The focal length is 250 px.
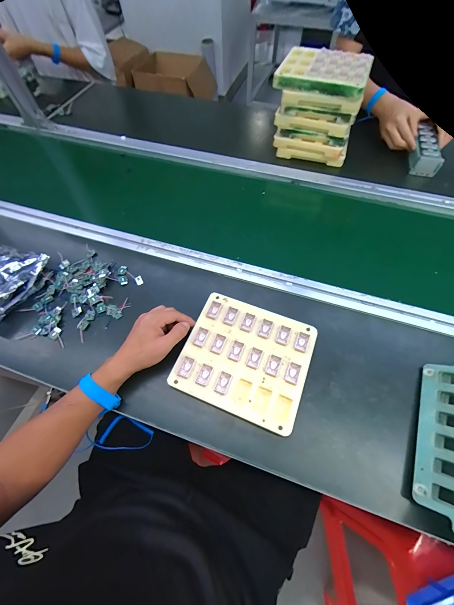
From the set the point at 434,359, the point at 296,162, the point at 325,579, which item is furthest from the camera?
the point at 325,579

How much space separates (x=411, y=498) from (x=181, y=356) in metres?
0.37

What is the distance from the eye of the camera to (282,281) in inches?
19.97

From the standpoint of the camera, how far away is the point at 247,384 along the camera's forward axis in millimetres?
394

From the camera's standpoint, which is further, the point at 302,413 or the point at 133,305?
the point at 133,305

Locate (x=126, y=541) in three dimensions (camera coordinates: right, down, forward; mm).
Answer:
(-109, 259, 274)

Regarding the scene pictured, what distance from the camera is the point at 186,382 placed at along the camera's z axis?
39.5cm

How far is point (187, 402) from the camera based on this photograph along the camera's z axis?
402 mm

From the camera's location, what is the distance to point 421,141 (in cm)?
66.7

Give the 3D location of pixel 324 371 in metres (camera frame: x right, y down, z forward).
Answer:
(0.162, 0.115, 0.419)

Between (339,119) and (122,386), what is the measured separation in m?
0.74

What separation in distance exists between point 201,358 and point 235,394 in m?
0.08

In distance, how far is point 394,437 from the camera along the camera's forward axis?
369 millimetres

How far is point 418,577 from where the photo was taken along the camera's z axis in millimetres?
487

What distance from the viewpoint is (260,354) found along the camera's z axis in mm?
413

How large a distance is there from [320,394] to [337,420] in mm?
42

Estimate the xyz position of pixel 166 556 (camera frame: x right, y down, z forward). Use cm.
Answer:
(-6.9, 28.8, 28.7)

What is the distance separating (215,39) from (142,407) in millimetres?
2653

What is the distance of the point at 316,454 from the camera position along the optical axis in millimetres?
367

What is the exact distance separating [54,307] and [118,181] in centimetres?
63.9

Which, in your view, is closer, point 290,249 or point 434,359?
point 434,359

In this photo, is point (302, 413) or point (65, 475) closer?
point (302, 413)

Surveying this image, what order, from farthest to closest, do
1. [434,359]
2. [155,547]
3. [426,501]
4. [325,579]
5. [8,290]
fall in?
[325,579] → [8,290] → [434,359] → [426,501] → [155,547]
